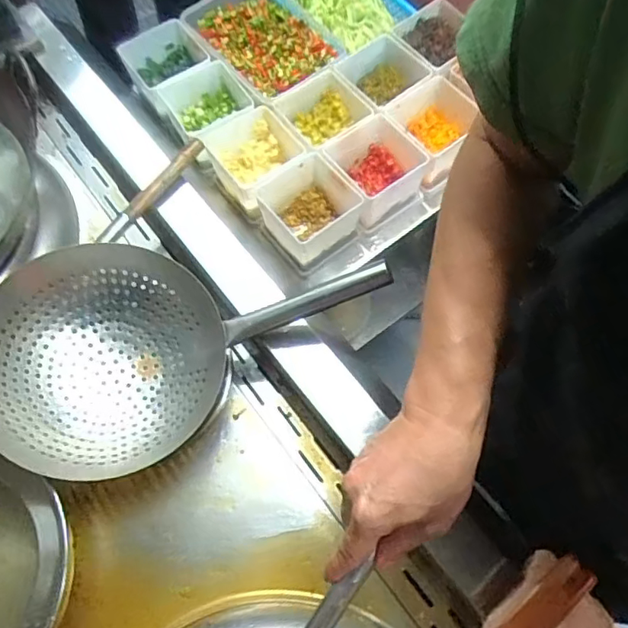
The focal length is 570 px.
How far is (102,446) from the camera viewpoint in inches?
26.89

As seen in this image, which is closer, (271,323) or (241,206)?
(271,323)

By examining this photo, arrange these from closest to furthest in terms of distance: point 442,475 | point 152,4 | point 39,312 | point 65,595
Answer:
point 442,475 → point 65,595 → point 39,312 → point 152,4

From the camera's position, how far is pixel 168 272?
749mm

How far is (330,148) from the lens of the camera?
0.801m

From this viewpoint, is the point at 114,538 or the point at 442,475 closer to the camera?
the point at 442,475

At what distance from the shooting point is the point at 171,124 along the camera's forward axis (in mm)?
900

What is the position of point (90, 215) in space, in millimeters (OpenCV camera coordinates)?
(-345, -152, 871)

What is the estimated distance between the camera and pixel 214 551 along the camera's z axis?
2.200 feet

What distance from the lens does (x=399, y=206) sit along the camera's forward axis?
2.786 ft

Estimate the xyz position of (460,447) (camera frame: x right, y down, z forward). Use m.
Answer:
(0.105, 0.095, 0.403)

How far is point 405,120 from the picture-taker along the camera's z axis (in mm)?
864

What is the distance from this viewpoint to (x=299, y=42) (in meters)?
0.905

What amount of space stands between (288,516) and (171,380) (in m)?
0.228

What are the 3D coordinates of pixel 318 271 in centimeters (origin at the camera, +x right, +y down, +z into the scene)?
(0.7, -6.2, 83.4)

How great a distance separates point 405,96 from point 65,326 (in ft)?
1.898

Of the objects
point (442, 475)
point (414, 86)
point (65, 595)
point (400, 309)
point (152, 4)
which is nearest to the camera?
point (442, 475)

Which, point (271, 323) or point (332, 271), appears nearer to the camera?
point (271, 323)

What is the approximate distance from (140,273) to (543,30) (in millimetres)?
577

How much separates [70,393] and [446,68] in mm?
703

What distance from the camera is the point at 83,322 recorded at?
745 mm

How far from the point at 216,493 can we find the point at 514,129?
0.535 m

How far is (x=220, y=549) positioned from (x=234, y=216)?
0.453 meters
